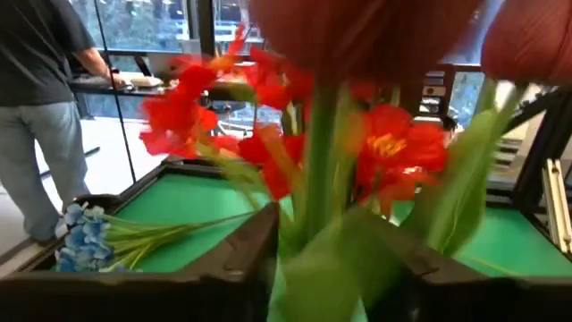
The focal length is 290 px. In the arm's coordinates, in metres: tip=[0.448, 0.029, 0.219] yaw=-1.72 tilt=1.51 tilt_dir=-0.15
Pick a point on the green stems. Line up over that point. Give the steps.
Green stems: at (318, 179)
Spot straight below the gripper: (315, 215)
Error right in the image ≈ 0.000 m
Error up in the image ≈ -0.001 m
Image right, in the arm's axes = (cos(yaw), sin(yaw)) = (cos(-1.72), sin(-1.72)) = (-0.149, -0.989)
Image up, in the arm's axes = (-sin(yaw), cos(yaw)) = (0.989, -0.149)
Move = error right × image right + error up × image up = 0.000 × (-0.149, -0.989) + (-0.001) × (0.989, -0.149) = (-0.001, 0.000) m
Goal = tip + move = (0.448, 0.029) + (-0.001, 0.000) = (0.447, 0.029) m
Distance to move = √((-0.001)² + 0.000²) = 0.001 m
Lined up before moving (within 0.02 m)? 0.001 < 0.02, so yes
